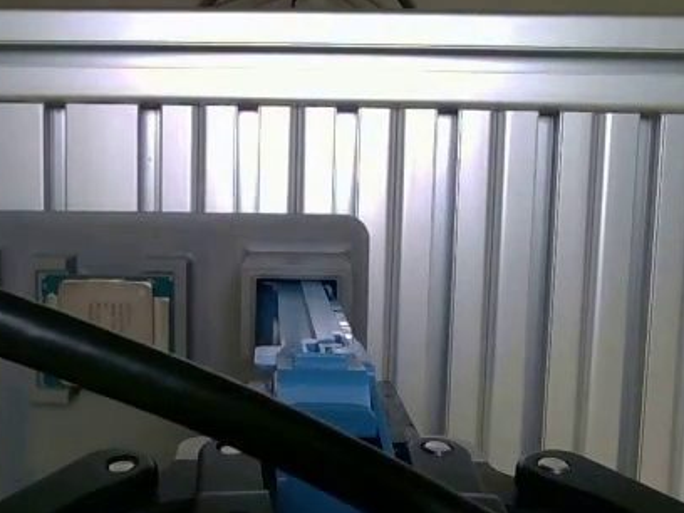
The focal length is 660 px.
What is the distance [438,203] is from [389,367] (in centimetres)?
7.0

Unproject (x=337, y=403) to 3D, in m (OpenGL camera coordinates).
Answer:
(-0.001, -0.025, -0.114)

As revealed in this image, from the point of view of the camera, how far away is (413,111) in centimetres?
26.9

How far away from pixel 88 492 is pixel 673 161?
26.3cm

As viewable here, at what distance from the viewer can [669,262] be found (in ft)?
0.93

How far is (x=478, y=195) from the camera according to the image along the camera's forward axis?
274 millimetres

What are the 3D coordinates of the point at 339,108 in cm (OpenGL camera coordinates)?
(-0.1, 6.0, -26.8)

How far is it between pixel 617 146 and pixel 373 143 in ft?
0.32

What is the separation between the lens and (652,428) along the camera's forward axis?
0.952ft

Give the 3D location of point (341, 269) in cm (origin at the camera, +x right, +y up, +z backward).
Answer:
(-0.1, -0.4, -23.8)

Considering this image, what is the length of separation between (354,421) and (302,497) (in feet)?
0.05

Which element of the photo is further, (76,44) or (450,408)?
(450,408)

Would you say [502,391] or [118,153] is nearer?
[118,153]

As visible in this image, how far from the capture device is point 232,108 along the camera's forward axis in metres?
0.26

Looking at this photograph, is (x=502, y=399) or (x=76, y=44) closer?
(x=76, y=44)

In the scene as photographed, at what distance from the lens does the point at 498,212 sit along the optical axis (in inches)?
10.85

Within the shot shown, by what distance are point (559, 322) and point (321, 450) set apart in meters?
0.22

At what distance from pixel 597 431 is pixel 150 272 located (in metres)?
0.20

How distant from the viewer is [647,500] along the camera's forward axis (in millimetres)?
99

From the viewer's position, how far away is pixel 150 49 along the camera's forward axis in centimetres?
25.9

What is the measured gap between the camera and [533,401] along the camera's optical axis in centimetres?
28.5
